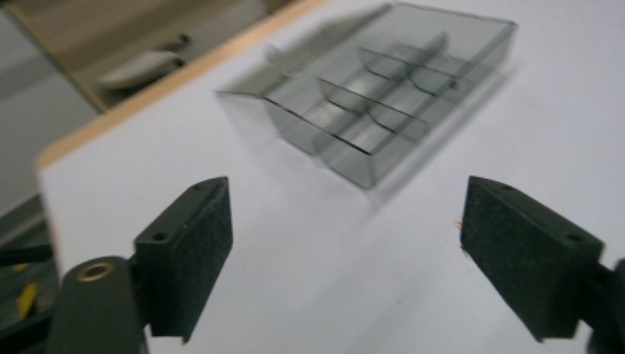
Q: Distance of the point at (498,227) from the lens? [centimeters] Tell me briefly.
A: Roughly 8.2 centimetres from the viewpoint.
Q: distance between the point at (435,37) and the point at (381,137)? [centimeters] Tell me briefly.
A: ~13.3 centimetres
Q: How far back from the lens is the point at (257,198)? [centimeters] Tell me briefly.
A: Close to 25.8 centimetres.
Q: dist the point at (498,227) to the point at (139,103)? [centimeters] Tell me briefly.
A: About 44.2 centimetres, straight-line.
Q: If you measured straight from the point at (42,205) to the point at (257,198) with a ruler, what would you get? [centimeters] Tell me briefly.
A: Around 137.7 centimetres, point to point.
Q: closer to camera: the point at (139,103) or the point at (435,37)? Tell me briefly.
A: Going with the point at (435,37).
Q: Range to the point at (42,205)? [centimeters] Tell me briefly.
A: Approximately 121.1 centimetres.
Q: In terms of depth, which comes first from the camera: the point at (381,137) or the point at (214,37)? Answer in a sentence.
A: The point at (381,137) is in front.
